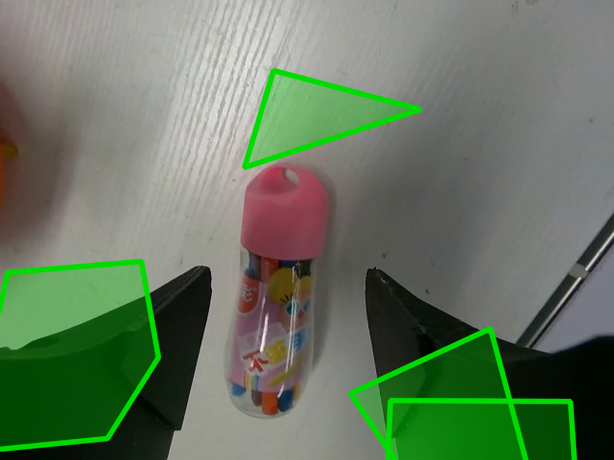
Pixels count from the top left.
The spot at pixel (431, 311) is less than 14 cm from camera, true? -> Yes.
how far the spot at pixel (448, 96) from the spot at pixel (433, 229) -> 7.1 cm.
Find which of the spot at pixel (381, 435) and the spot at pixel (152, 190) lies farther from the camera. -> The spot at pixel (381, 435).
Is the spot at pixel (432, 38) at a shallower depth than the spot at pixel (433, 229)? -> Yes.
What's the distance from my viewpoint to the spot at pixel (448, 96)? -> 18.8 cm.
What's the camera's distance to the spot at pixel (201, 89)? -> 19.3 cm.
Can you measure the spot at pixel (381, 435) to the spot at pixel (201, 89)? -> 25.0 cm.
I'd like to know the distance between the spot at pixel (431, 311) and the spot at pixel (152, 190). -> 16.9 cm.
